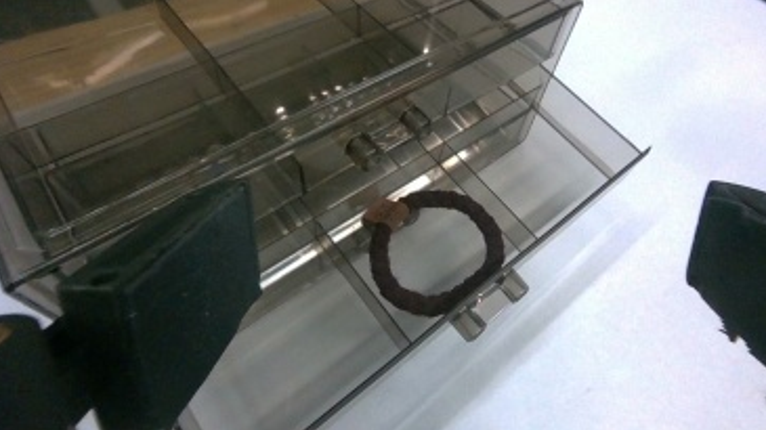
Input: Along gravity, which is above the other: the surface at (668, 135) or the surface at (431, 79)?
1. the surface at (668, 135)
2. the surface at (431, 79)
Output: 2
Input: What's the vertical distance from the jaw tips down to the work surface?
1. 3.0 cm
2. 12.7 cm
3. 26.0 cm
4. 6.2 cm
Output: 2
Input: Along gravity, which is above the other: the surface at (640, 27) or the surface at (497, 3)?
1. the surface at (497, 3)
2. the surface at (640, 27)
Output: 1
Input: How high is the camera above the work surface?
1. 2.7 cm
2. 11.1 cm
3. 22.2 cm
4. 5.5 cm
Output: 3
